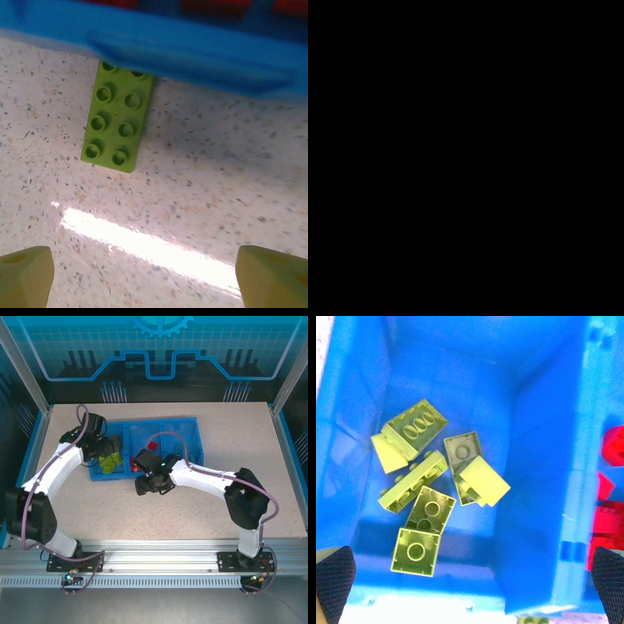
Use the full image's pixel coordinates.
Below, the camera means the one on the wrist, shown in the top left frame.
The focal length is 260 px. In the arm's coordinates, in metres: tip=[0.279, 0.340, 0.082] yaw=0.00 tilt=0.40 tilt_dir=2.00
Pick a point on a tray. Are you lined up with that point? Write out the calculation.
Tray: at (193, 60)
Spot straight below the gripper: (162, 208)
Offset right in the picture ≈ 0.017 m
Offset up in the picture ≈ 0.070 m
Picture right, in the arm's axes = (cos(yaw), sin(yaw)) = (cos(0.00), sin(0.00)) = (1.000, 0.000)
Picture up, in the arm's axes = (-sin(yaw), cos(yaw)) = (0.000, 1.000)
Move = offset right × picture right + offset up × picture up = 0.017 × (1.000, 0.000) + 0.070 × (0.000, 1.000) = (0.017, 0.070) m
Goal = tip + move = (0.279, 0.340) + (0.017, 0.070) = (0.296, 0.410) m
Length of the move = √(0.017² + 0.070²) = 0.072 m
Lined up (within 0.02 m)? 0.072 ≥ 0.02, so no
